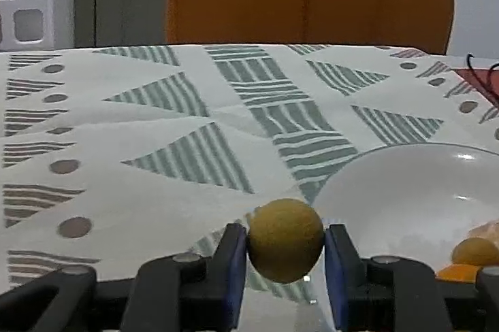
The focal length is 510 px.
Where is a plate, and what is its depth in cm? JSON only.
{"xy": [408, 201], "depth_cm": 28.9}
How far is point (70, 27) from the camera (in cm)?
153.5
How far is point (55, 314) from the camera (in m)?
0.074
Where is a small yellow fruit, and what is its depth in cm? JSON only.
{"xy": [284, 228], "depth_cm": 14.4}
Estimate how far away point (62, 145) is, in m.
0.298
